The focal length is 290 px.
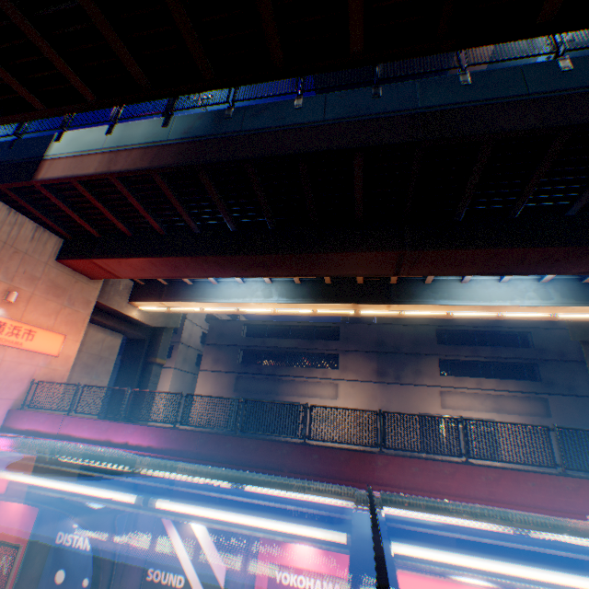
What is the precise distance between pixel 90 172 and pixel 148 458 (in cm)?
1011

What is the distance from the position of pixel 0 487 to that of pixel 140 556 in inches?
228

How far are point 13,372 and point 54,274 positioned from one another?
463 cm

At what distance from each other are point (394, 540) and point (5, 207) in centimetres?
1722

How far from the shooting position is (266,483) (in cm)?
589

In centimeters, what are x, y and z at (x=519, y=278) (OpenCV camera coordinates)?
(1132, -81, 1482)

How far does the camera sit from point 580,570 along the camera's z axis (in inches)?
102

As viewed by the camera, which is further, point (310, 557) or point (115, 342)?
point (115, 342)

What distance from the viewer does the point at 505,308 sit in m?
14.8

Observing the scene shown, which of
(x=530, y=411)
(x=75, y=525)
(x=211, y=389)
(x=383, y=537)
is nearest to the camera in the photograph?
(x=383, y=537)

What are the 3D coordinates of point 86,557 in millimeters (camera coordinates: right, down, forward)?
(-6717, 8504, 9531)

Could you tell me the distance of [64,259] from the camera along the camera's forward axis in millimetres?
14258

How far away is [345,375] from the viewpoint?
98.8 ft

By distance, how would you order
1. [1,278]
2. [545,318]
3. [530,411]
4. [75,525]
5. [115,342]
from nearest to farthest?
[75,525] < [1,278] < [545,318] < [115,342] < [530,411]

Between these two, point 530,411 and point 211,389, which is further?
point 211,389

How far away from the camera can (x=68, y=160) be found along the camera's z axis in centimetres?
1140

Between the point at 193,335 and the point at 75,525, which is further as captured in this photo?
the point at 193,335

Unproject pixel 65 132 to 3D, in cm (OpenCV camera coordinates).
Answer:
(-944, -667, 1216)

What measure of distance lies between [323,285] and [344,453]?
30.7 feet

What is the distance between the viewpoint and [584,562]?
8.55 ft

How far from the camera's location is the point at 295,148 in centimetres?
911

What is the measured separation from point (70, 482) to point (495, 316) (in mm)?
18315

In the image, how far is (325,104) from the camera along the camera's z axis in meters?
9.57
